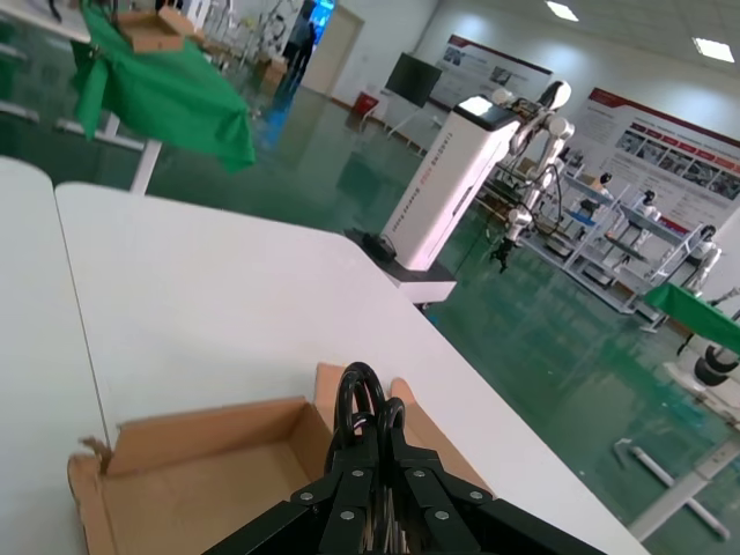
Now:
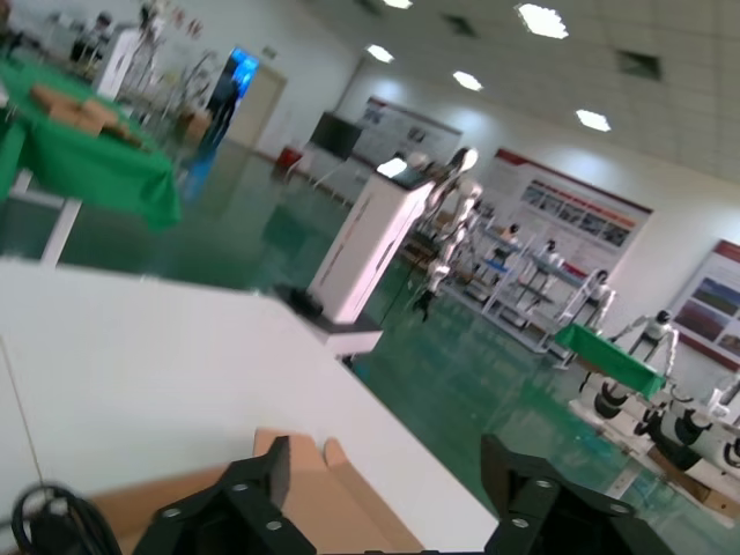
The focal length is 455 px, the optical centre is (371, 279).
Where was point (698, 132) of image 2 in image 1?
out of view
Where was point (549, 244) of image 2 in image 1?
[646, 196]
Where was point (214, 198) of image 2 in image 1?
[289, 144]
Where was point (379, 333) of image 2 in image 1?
[453, 284]
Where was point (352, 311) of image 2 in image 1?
[425, 259]
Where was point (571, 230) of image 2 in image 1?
[674, 180]
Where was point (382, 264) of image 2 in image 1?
[459, 209]
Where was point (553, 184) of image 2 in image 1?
[656, 128]
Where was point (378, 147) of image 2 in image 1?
[458, 91]
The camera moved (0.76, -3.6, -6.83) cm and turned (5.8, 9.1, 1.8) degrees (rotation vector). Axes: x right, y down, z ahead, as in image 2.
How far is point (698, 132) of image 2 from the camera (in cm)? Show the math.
Same point in image 1: out of view, so can't triangulate
Depth by eye ≈ 353.8 cm
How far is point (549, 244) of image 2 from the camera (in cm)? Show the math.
Same point in image 1: (646, 196)
Lens distortion: small
With the camera's turn undone = (646, 196) rotated by (-5.8, -9.1, -1.8) degrees = (551, 241)
Shift in y = 241 - 244 = -3 px, too small to triangulate
Depth by eye ≈ 447.6 cm
